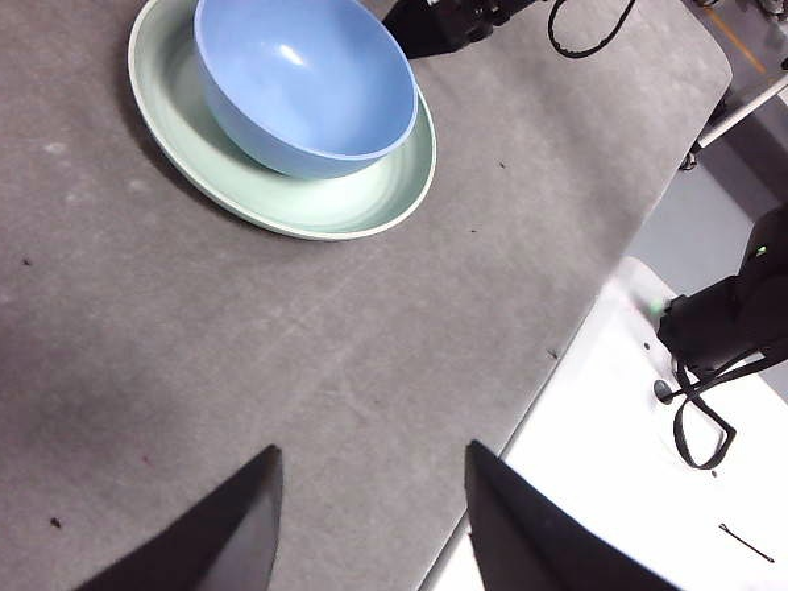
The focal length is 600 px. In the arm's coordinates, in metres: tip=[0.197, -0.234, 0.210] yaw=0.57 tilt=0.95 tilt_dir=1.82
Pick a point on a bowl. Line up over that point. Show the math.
Bowl: at (302, 79)
Where the gripper would land: (212, 572)
Offset right in the picture ≈ 0.015 m
Offset up in the picture ≈ 0.311 m
Picture right, in the arm's axes = (cos(yaw), sin(yaw)) = (cos(0.57), sin(0.57)) = (0.842, 0.540)
Picture up, in the arm's axes = (-sin(yaw), cos(yaw)) = (-0.540, 0.842)
Move = offset right × picture right + offset up × picture up = 0.015 × (0.842, 0.540) + 0.311 × (-0.540, 0.842) = (-0.155, 0.270) m
Goal = tip + move = (0.197, -0.234) + (-0.155, 0.270) = (0.042, 0.036) m
Length of the move = √((-0.155)² + 0.270²) = 0.311 m
Already lined up (within 0.02 m)? 0.311 ≥ 0.02, so no
